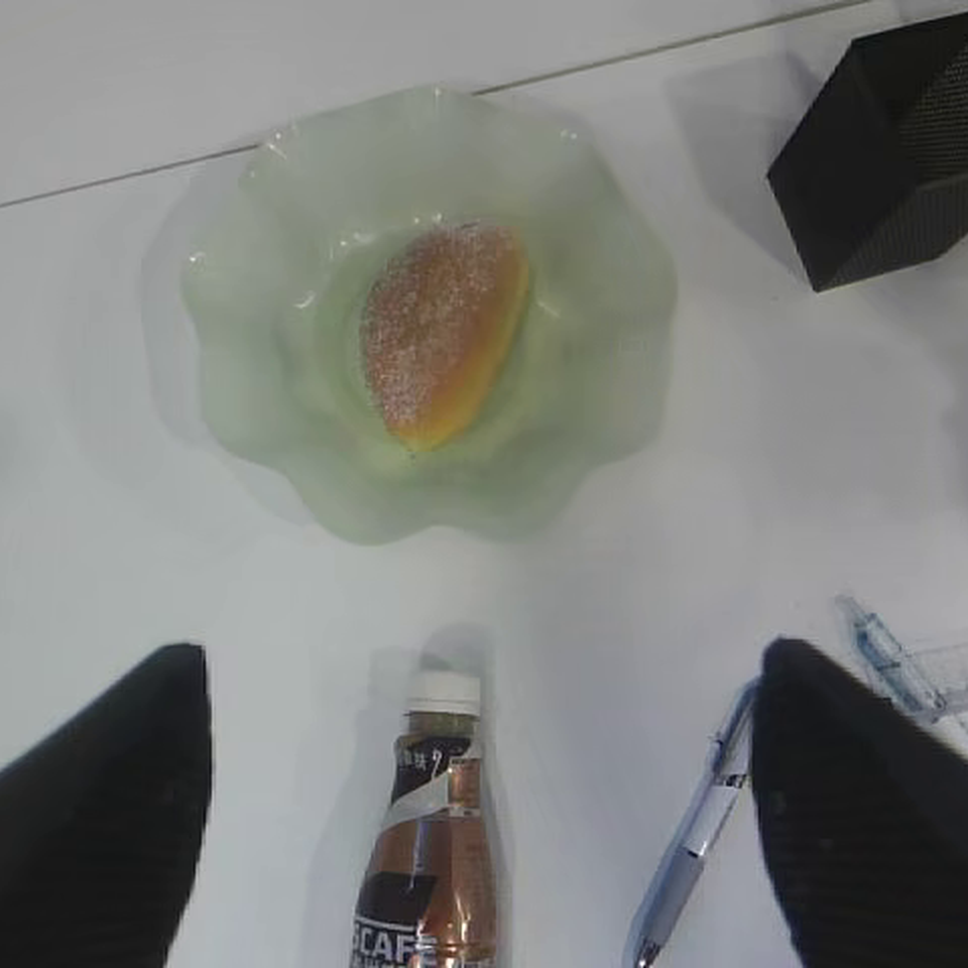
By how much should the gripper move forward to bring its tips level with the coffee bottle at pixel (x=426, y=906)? Approx. 19.0 centimetres.
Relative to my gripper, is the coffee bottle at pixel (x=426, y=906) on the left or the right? Left.
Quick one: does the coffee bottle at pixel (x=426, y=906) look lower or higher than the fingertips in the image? The coffee bottle at pixel (x=426, y=906) is lower in the image.
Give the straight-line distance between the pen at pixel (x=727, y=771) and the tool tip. 35.8 centimetres away.
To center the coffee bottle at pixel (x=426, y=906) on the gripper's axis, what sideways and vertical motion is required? Move 1.8 centimetres to the left and 22.4 centimetres down.
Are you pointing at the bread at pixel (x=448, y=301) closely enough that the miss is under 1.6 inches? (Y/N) Y
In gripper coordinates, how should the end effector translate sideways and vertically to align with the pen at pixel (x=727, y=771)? To center the pen at pixel (x=727, y=771) on the tool axis, the gripper moves 11.2 centimetres to the right and 21.8 centimetres down.
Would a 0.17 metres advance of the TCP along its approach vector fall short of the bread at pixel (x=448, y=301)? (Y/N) Y
